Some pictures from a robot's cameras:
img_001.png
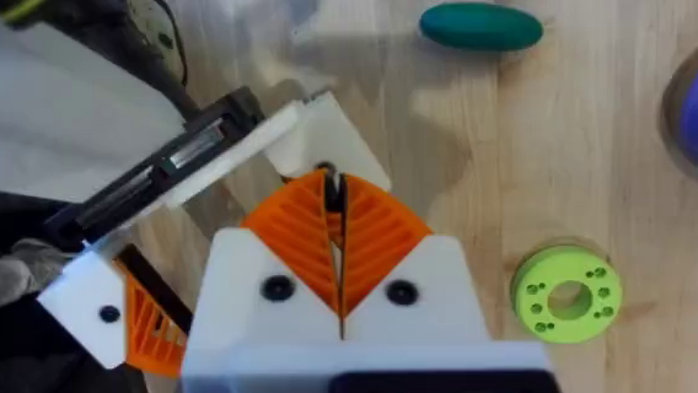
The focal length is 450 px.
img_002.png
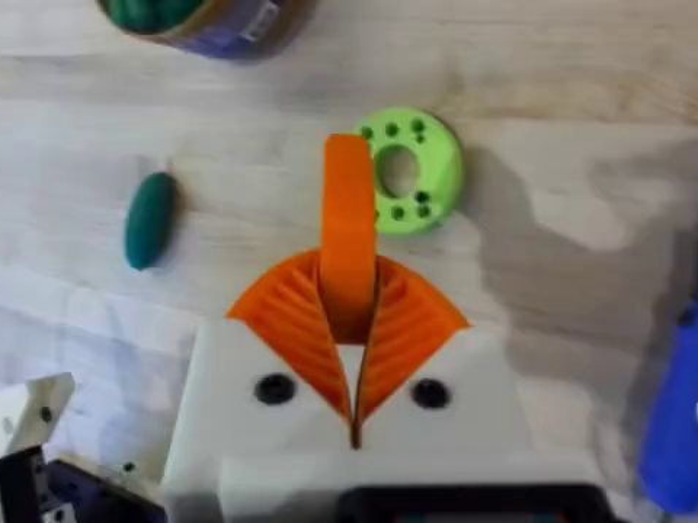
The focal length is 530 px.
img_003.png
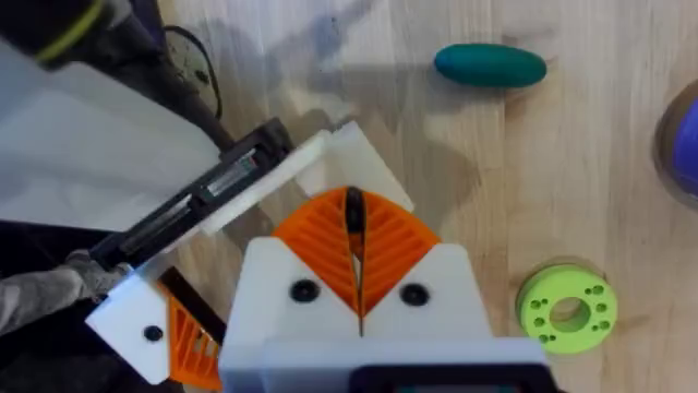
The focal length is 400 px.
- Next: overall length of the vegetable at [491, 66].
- 3.5in.
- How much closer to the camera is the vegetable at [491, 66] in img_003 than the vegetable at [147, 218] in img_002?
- 5.9in.
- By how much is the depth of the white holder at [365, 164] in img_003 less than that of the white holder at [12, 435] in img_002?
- 5.3in.
